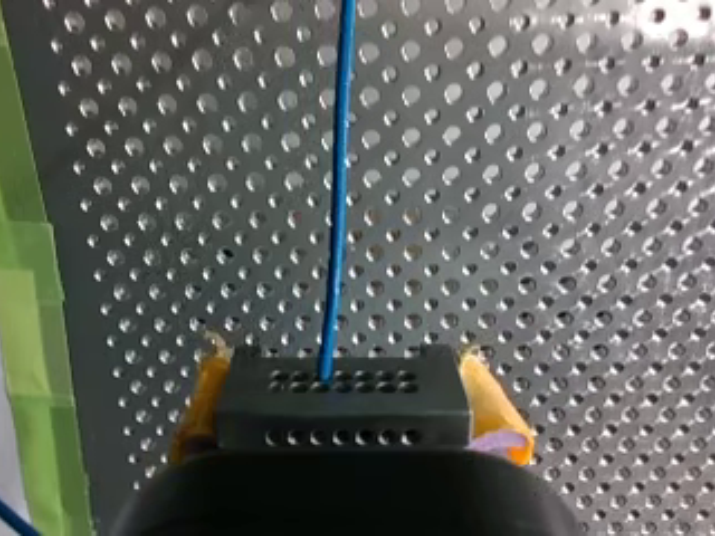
Could you work out the distance between the surface at x=530, y=369 and the perforated worktop seen at x=593, y=224? In centimetres, please. Answer in JSON.
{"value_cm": 8.6}
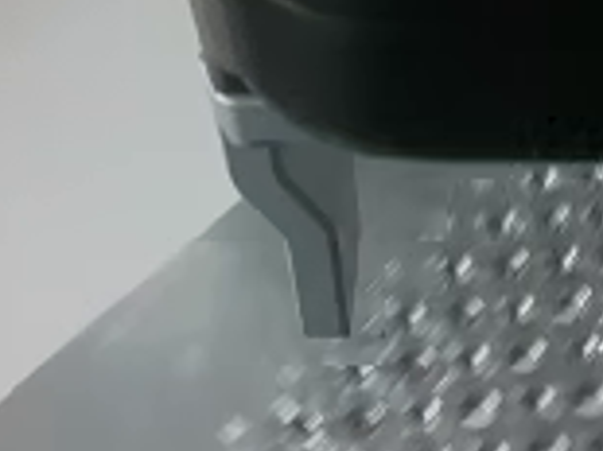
Could you work out the distance between the surface at x=480, y=204 and the surface at x=437, y=336? In centimetres, please. Answer in JSON.
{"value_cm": 4.5}
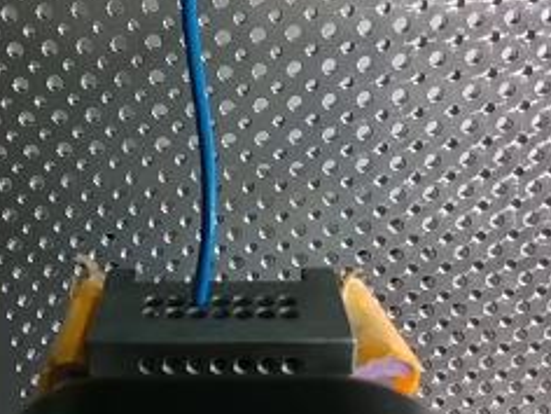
Could you work out the distance between the perforated table seen at x=468, y=141 and the surface at x=377, y=61? In centimetres, please. Answer in JSON.
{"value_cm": 7.4}
